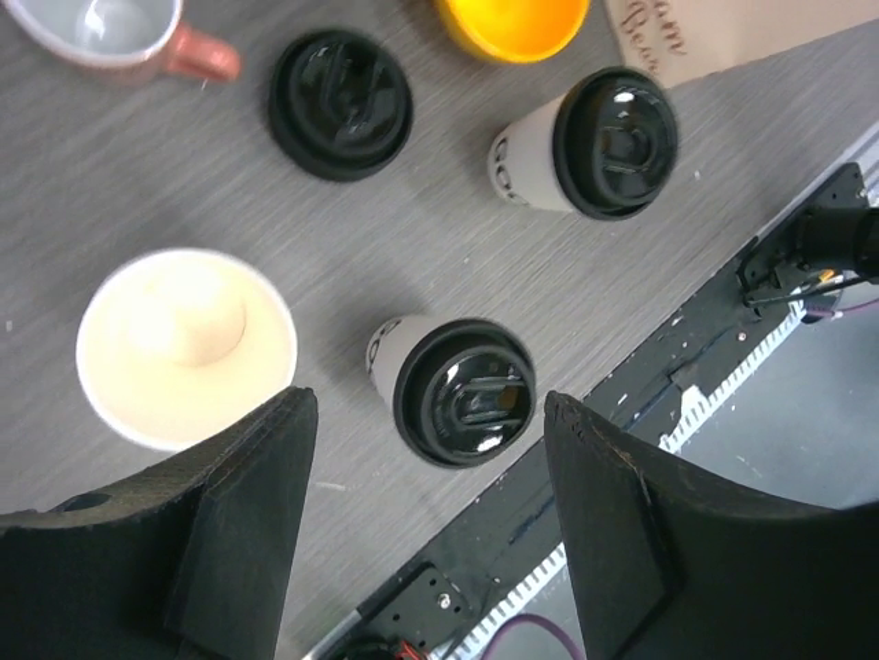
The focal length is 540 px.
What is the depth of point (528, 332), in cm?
45.5
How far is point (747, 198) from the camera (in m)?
0.54
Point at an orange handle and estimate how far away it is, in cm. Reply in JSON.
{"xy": [199, 55], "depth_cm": 26.6}
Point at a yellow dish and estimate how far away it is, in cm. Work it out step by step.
Location: (501, 30)
Opposite edges: (449, 31), (577, 31)
Size in pixels = 577 − 449 = 128 px
Actual size ≈ 8.7 cm
Distance from the camera = focal length × actual size / size in pixels = 540 × 8.7 / 128 = 36.7 cm
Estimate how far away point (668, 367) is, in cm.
52.8
